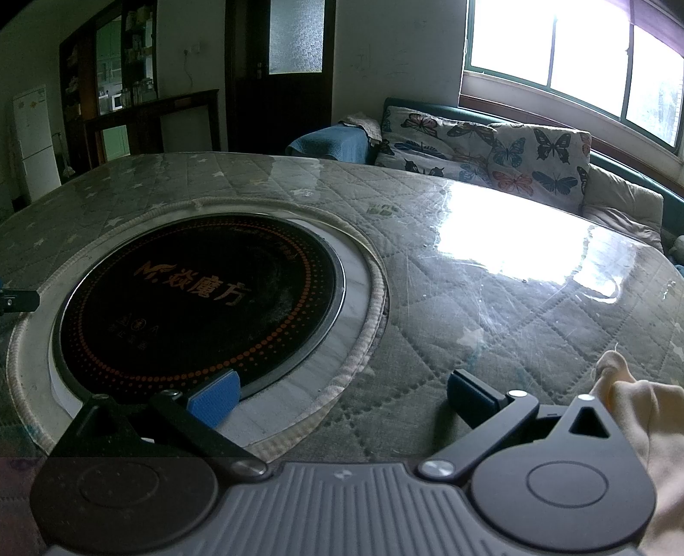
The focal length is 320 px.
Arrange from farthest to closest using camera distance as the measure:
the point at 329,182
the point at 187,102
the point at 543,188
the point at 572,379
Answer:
the point at 187,102 → the point at 543,188 → the point at 329,182 → the point at 572,379

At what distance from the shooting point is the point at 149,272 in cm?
23.3

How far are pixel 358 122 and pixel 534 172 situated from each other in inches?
37.96

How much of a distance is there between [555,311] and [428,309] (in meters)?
0.110

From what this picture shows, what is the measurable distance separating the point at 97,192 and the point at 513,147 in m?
1.703

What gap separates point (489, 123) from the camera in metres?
1.509

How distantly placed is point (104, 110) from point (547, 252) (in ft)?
16.685

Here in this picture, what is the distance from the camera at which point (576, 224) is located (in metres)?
0.362

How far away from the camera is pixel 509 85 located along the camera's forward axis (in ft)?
6.144

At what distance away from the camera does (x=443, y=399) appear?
148 mm

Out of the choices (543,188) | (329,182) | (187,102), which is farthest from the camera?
(187,102)

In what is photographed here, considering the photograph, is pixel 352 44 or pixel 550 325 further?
pixel 352 44

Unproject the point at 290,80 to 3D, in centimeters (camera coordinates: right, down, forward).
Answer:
(-39.4, -151.7, 209.4)

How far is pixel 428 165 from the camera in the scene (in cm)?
146.4

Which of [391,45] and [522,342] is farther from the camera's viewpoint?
[391,45]

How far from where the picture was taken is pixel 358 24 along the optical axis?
5.028ft

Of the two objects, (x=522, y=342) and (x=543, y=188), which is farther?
(x=543, y=188)

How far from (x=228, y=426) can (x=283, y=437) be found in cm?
2.6

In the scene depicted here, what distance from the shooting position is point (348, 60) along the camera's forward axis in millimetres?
1695

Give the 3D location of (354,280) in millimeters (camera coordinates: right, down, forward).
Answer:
(9, 2, 233)

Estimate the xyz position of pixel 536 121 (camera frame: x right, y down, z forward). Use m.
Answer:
(1.314, -1.091, 1.700)

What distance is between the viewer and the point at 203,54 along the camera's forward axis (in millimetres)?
1933

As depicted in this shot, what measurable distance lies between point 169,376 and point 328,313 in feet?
0.338
